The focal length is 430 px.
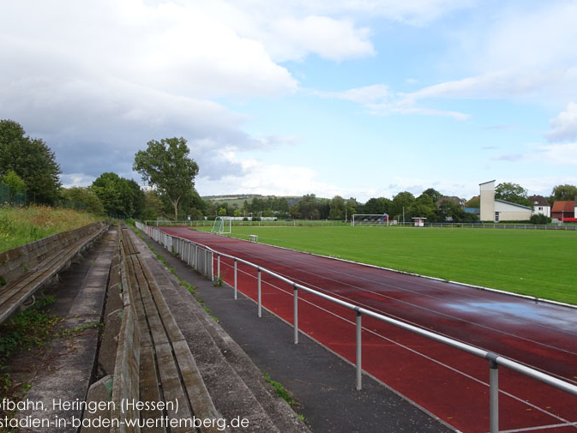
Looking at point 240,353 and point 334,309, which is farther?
point 334,309

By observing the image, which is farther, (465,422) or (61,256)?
(61,256)

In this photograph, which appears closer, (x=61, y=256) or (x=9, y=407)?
(x=9, y=407)

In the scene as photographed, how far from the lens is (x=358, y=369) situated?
15.2ft

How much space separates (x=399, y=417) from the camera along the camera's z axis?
395 cm

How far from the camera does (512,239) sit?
3619cm

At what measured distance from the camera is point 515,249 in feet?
85.1

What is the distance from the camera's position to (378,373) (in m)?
5.39

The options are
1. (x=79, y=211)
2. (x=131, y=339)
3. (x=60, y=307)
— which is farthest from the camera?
(x=79, y=211)

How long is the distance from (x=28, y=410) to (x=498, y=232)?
2218 inches

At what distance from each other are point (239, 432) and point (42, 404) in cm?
220

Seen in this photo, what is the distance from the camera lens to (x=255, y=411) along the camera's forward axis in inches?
129

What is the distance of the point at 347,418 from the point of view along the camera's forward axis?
3938 mm

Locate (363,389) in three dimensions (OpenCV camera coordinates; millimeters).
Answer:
(817, 1870, 4579)

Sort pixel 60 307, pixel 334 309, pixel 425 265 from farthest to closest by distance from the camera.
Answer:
pixel 425 265 → pixel 334 309 → pixel 60 307

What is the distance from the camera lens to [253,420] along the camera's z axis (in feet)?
10.3

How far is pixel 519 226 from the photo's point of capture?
235 feet

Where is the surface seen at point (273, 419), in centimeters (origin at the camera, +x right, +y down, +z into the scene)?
(-11, 156, 327)

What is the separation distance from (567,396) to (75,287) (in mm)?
9322

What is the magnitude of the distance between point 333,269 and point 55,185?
3520cm

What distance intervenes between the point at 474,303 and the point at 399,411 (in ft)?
21.8

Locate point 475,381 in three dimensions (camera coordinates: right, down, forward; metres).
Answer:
(2.27, 2.00, 5.10)

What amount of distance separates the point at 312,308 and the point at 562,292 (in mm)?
7212
